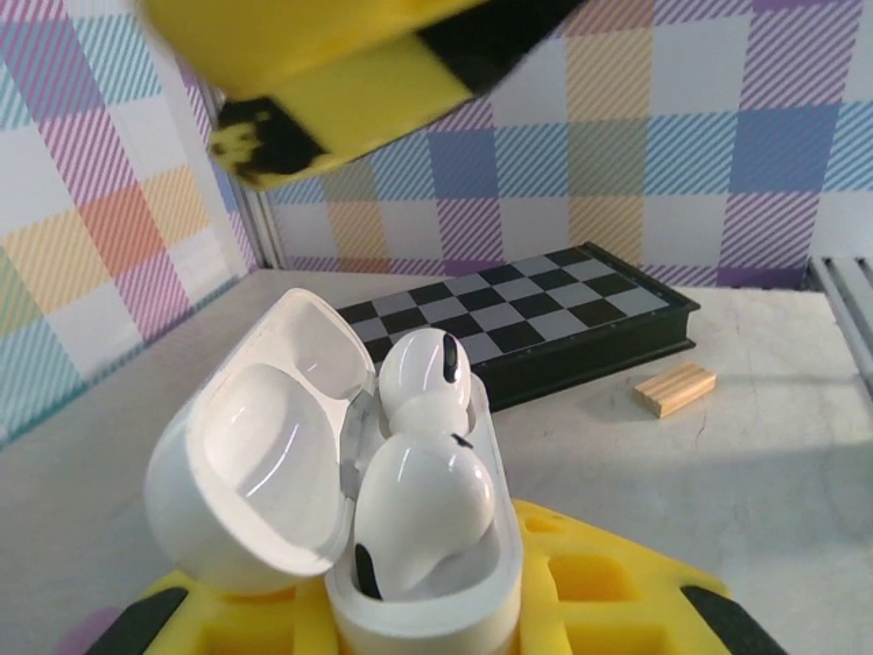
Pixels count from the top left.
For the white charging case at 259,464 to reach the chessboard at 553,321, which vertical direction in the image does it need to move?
up

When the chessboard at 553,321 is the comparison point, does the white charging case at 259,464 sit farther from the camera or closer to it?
closer

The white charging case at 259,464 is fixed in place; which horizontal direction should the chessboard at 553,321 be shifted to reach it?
left

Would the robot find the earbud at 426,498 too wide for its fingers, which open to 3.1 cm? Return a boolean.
false

